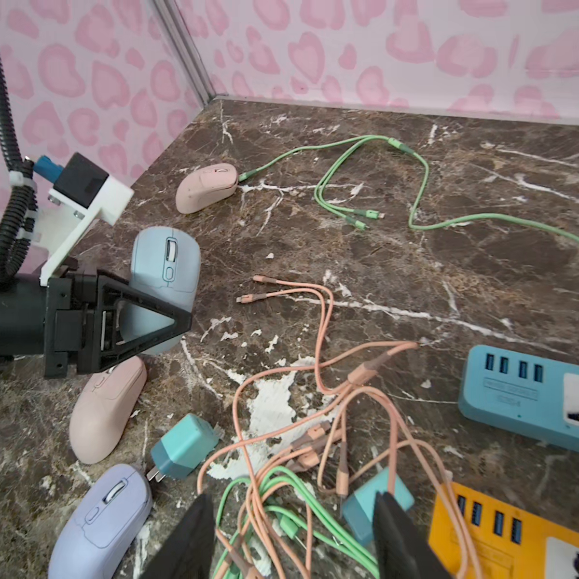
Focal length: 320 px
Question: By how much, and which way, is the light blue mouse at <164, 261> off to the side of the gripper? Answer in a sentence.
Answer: Laterally, the light blue mouse at <164, 261> lies away from the gripper tips by 4.0 inches left.

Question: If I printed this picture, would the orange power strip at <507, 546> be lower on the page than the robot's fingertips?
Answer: Yes.

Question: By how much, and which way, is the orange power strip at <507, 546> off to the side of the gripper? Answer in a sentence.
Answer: Laterally, the orange power strip at <507, 546> lies away from the gripper tips by 5.2 inches right.

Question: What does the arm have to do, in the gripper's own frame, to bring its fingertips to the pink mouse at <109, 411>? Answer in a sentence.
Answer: The TCP reaches the pink mouse at <109, 411> after a tool-frame translation of 7.5 inches left, 6.6 inches down and 7.3 inches forward.

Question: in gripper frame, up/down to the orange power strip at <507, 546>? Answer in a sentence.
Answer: Relative to where the jaws point in the wrist view, the orange power strip at <507, 546> is 5.2 inches down.

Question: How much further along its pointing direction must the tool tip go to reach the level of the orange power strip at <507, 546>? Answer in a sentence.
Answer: In the gripper's forward direction, the gap from the tips to the orange power strip at <507, 546> measures 2.0 inches.

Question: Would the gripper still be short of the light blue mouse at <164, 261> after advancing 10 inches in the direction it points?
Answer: No

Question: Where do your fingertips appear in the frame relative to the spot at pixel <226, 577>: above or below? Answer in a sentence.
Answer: The fingertips appear above the spot at pixel <226, 577> in the frame.

